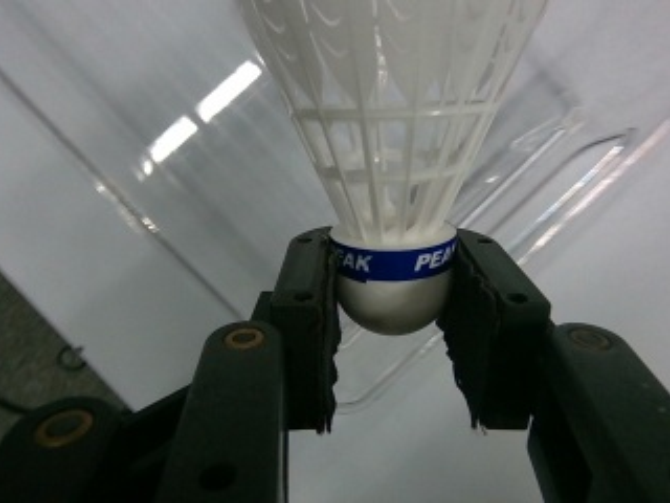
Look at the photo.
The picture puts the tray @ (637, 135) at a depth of 0.198 metres.
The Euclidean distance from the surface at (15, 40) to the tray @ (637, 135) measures 0.267 metres.
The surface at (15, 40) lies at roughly 0.186 metres from the camera.
